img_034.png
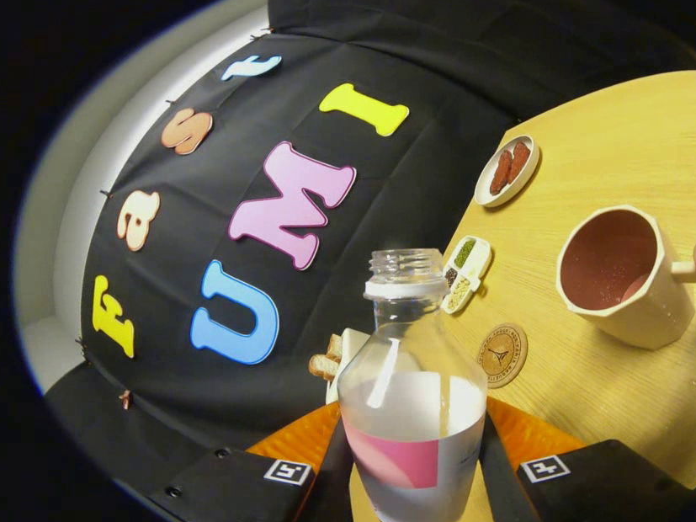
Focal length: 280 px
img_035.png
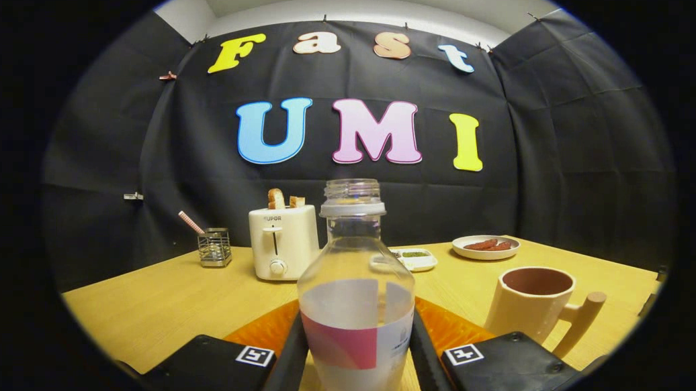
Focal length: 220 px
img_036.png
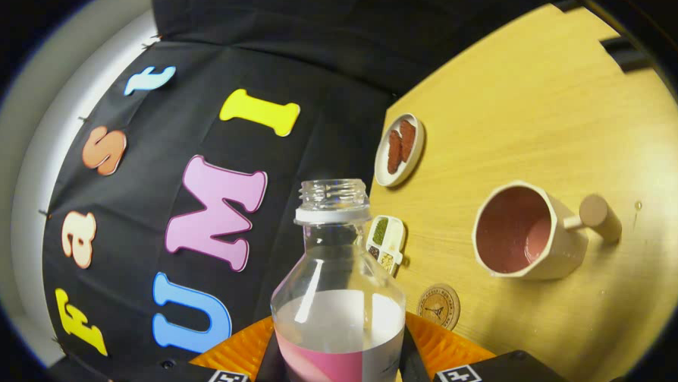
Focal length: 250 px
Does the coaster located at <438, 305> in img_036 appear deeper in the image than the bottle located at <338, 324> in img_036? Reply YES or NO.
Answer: YES
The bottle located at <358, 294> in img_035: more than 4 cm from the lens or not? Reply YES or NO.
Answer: YES
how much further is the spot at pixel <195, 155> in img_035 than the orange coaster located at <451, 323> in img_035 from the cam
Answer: 61.4 cm
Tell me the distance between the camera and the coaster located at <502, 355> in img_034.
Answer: 27.9 cm
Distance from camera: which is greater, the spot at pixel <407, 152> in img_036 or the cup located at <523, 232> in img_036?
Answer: the spot at pixel <407, 152> in img_036
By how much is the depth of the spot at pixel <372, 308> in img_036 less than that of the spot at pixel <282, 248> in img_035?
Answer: 28.5 cm
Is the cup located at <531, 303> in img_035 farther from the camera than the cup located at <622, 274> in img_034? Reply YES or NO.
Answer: NO
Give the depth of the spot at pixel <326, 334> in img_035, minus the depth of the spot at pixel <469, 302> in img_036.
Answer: -18.3 cm
